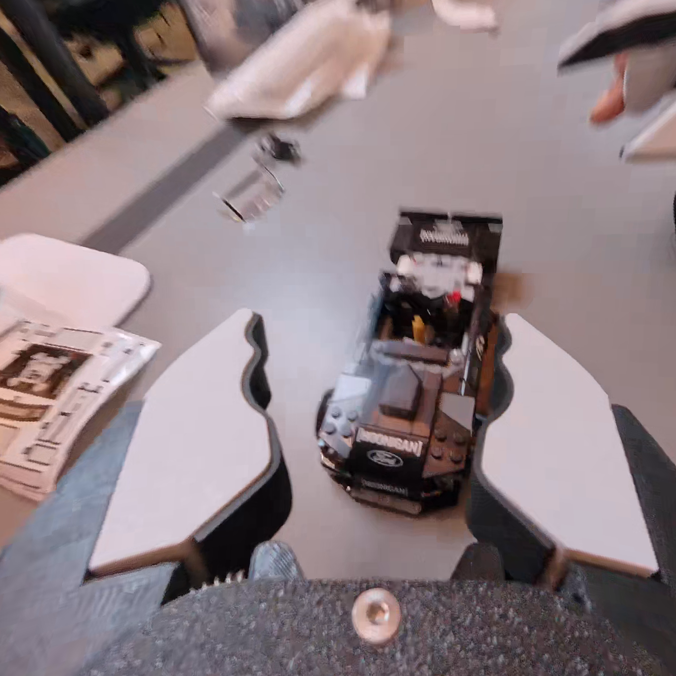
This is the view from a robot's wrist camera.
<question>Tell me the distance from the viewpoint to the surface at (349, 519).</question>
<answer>I'd estimate 18.2 cm.</answer>
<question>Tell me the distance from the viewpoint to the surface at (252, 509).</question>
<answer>I'd estimate 6.9 cm.</answer>
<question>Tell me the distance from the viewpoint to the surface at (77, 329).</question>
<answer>I'd estimate 28.1 cm.</answer>
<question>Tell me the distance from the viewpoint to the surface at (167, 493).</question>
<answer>I'd estimate 7.1 cm.</answer>
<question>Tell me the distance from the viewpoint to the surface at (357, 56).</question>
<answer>I'd estimate 42.6 cm.</answer>
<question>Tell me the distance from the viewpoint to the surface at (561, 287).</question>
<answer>I'd estimate 22.7 cm.</answer>
